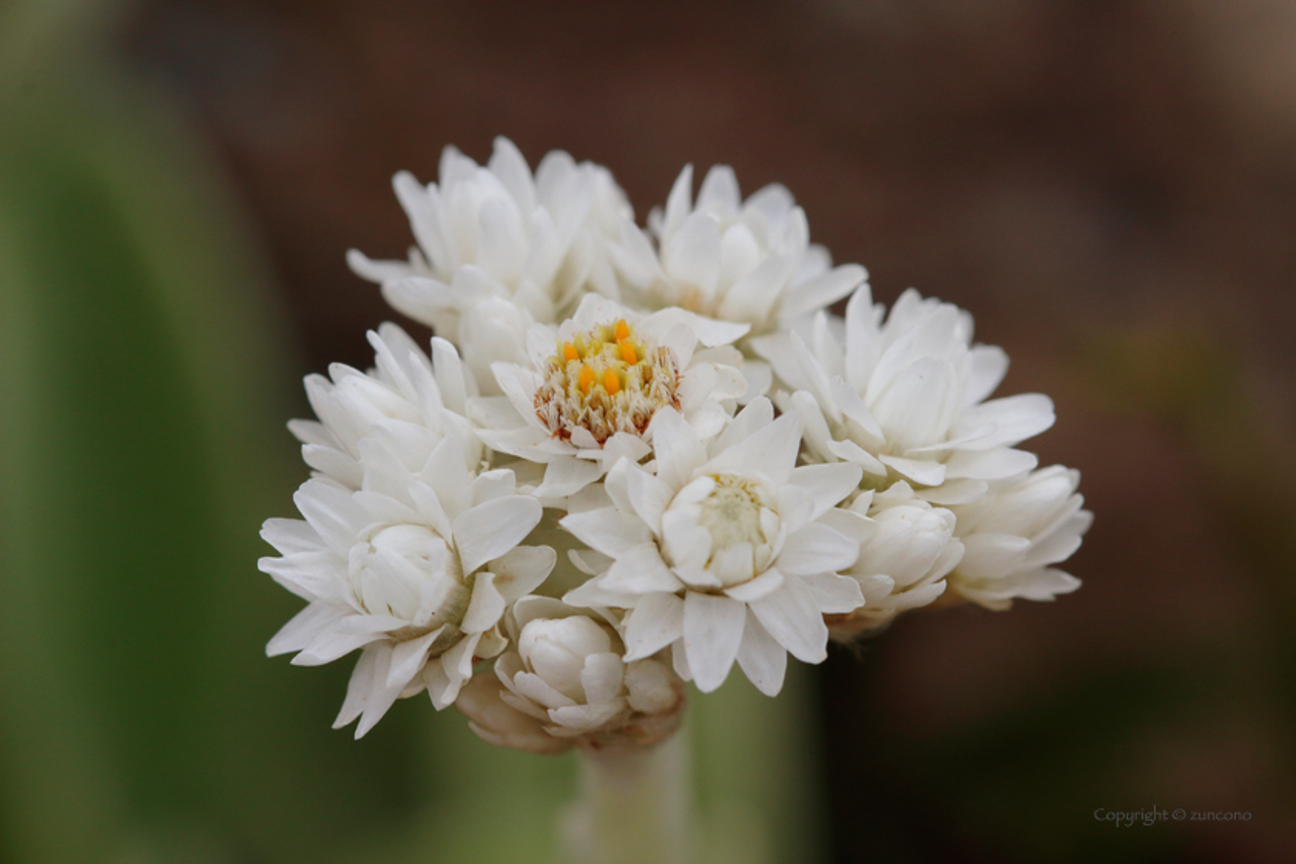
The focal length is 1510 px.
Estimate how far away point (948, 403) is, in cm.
5.3
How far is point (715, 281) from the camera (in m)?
0.057
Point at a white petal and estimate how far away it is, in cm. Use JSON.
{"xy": [712, 637], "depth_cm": 4.8}
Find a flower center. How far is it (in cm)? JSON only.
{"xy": [607, 383], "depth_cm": 5.1}
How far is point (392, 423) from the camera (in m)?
0.050
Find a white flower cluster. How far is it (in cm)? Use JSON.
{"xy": [644, 460], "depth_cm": 5.2}
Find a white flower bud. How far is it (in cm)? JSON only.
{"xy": [573, 685], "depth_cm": 4.9}
